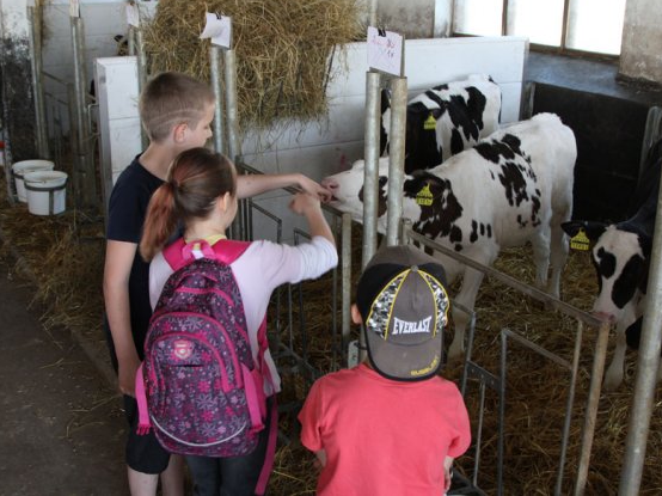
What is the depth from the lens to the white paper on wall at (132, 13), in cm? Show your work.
Opposite edges: (130, 3), (133, 26)
True size across the line of sight ≈ 12.5 cm
Size in pixels = √((133 - 130)² + (26 - 3)²) = 23 px
Focal length ≈ 850 px
Depth = focal length · true size / size in pixels = 850 · 12.5 / 23 = 462.0 cm
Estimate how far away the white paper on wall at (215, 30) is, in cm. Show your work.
Opposite edges: (199, 35), (231, 43)
True size across the line of sight ≈ 13.9 cm
Size in pixels = √((231 - 199)² + (43 - 35)²) = 33 px
Depth = focal length · true size / size in pixels = 850 · 13.9 / 33 = 358.0 cm
